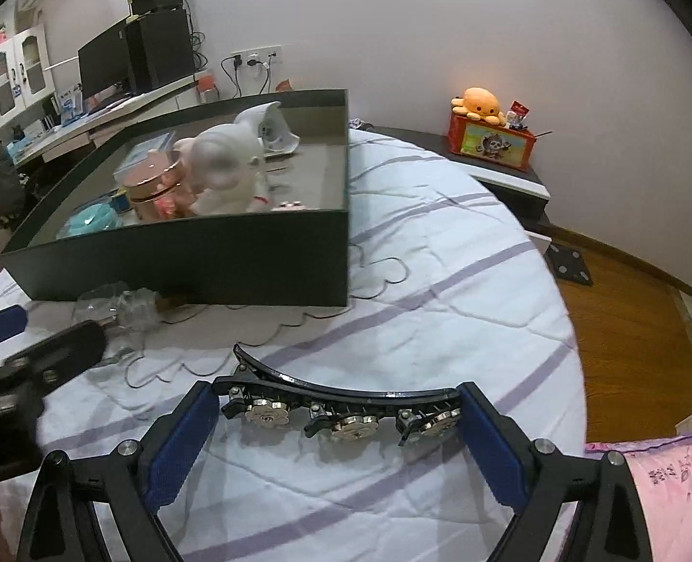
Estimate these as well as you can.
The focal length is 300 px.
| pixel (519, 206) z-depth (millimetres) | 935 |
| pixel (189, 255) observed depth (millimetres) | 117 |
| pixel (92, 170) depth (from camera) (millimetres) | 218 |
